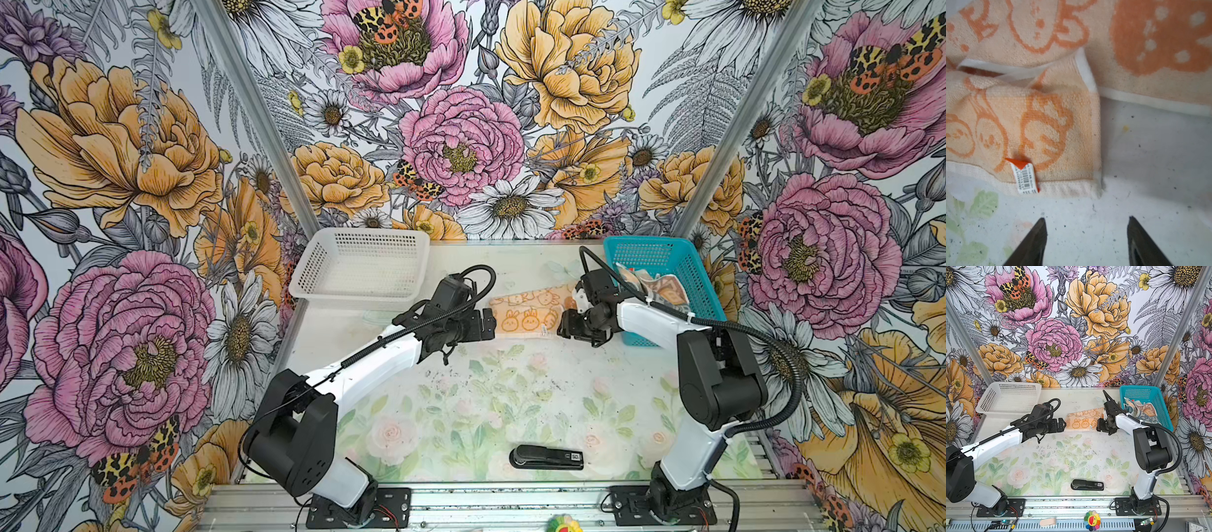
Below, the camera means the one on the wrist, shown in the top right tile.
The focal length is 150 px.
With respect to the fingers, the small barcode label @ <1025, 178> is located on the left.
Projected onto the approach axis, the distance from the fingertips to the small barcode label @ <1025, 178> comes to 3.7 centimetres.
